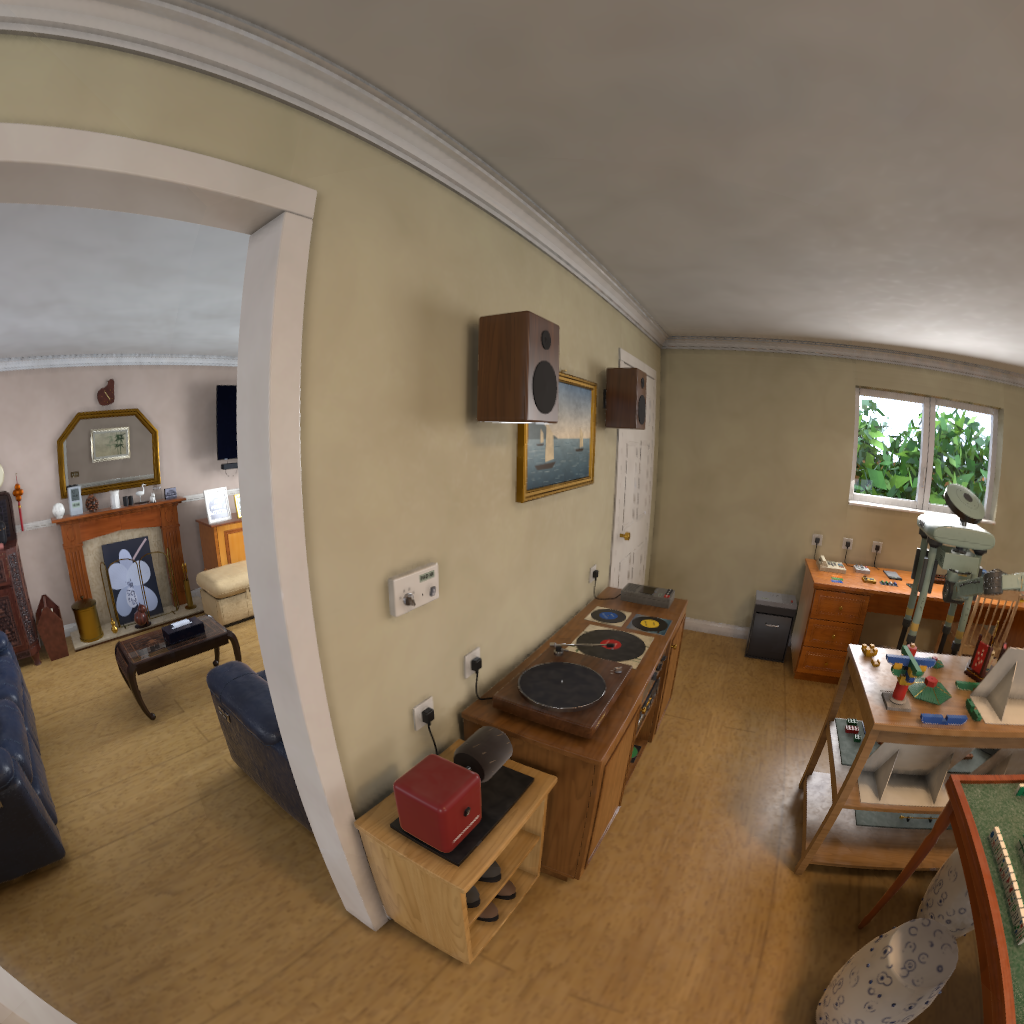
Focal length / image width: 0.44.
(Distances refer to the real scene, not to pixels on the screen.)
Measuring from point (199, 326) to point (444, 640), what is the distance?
2.84 meters

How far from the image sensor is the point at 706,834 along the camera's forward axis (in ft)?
4.79

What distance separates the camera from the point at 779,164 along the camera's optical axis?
80.7 centimetres

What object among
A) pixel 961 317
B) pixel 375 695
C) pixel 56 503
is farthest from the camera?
pixel 56 503

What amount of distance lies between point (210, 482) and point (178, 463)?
16.09 inches

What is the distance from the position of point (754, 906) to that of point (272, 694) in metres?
1.79

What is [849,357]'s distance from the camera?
8.420ft

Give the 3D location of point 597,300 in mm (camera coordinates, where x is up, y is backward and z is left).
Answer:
(1049, -2050, -424)

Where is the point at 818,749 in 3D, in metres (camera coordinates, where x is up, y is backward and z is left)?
(-1.100, -1.554, -1.419)

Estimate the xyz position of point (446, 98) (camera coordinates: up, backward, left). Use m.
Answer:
(0.931, -0.709, 0.147)

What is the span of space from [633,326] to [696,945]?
123.54 inches

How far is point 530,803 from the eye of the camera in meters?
1.07

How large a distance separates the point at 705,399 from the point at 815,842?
118.90 inches

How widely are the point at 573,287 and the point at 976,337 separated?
2.47 meters

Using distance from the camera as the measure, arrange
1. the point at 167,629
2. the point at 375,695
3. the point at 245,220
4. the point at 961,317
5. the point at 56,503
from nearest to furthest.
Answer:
the point at 245,220, the point at 375,695, the point at 961,317, the point at 167,629, the point at 56,503

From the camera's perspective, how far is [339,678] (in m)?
0.93

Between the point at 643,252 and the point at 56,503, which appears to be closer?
the point at 643,252

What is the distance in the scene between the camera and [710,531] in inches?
132.31

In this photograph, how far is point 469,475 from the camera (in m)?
1.30

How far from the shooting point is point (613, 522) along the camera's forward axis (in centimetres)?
256.4

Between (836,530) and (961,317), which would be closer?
(961,317)

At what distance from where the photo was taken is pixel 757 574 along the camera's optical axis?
10.506ft

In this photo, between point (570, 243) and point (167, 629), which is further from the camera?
point (167, 629)
